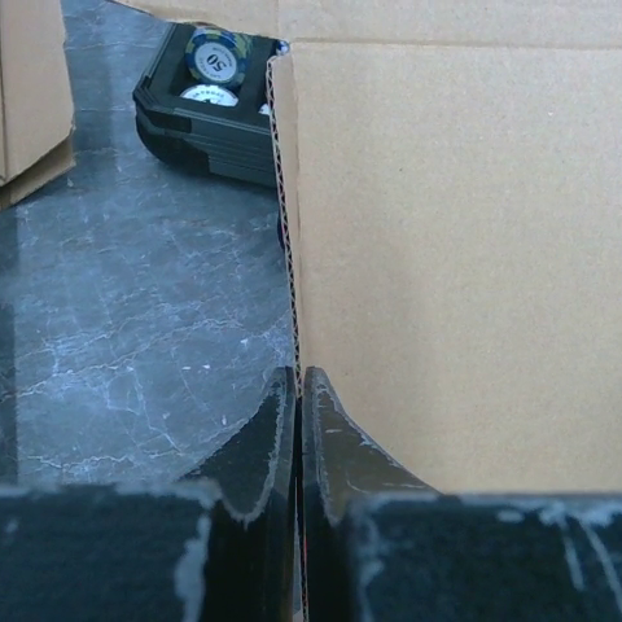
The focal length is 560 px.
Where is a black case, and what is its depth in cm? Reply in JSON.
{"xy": [205, 136], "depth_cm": 32.8}
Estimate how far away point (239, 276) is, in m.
0.338
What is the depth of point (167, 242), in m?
0.343
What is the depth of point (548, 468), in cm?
20.9
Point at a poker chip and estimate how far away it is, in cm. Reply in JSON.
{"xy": [217, 51], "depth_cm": 34.6}
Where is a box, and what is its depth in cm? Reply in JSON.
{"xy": [560, 165], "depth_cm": 18.7}
